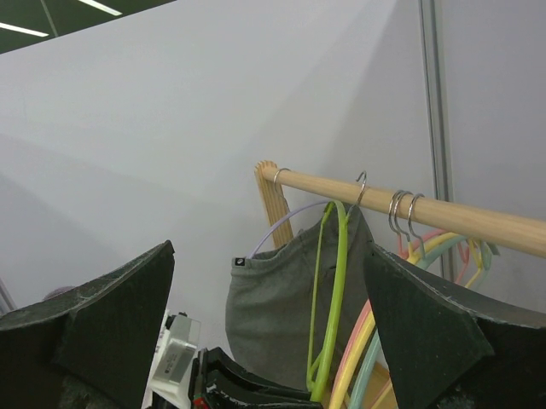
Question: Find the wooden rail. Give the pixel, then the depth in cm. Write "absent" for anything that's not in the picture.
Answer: (444, 214), 30.7 centimetres

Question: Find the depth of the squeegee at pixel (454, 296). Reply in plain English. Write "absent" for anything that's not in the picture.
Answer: absent

